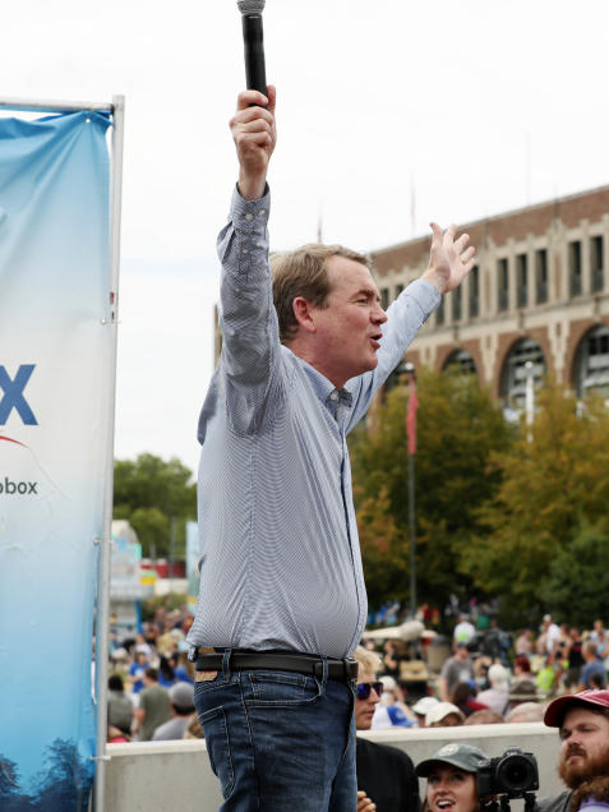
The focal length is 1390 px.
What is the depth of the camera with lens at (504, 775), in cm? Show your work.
Opposite edges: (478, 772), (538, 772)
True size ~ 19.8 cm
Apparent size = 538 - 478 = 60 px
Depth = focal length * true size / apparent size = 1390 * 19.8 / 60 = 458.7 cm
